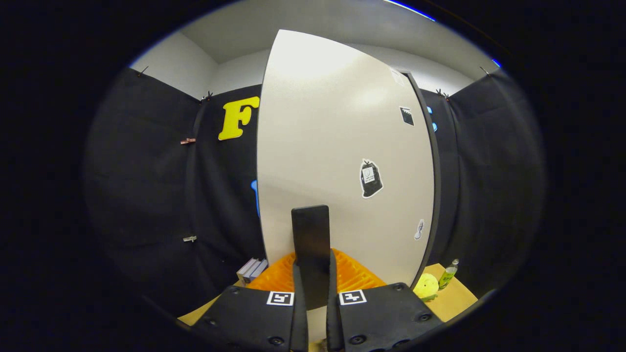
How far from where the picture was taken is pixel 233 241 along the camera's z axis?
30.22 inches

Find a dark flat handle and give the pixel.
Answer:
(311, 234)

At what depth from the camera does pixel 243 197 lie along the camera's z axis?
0.770 metres

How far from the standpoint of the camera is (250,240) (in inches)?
30.11

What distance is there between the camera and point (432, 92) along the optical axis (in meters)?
0.812

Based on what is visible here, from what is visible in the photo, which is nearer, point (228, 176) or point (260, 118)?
point (260, 118)

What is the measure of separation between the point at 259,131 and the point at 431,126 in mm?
354

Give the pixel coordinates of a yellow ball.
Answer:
(426,286)

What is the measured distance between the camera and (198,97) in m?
0.791

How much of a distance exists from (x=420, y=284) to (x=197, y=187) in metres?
1.271

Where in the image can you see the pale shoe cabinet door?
(342, 146)

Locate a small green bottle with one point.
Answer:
[448, 275]

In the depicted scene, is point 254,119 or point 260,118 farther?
point 254,119

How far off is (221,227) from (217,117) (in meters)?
0.765

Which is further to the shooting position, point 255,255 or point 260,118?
point 255,255

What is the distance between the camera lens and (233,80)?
813 millimetres

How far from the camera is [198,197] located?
744mm

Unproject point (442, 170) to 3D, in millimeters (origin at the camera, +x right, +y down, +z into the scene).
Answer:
(815, -90, 813)

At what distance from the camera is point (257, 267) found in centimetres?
48.0

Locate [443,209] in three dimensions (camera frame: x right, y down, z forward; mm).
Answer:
(848, 205, 817)

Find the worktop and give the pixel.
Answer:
(455, 297)

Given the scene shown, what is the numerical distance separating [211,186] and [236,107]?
550mm
